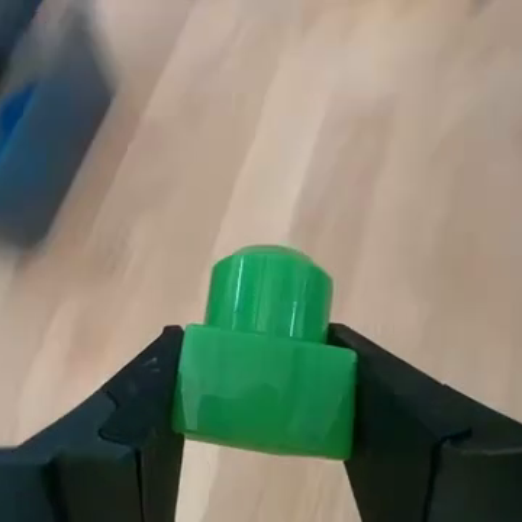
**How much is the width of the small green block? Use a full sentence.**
To fit around the small green block, the fingers should spread 31 mm.

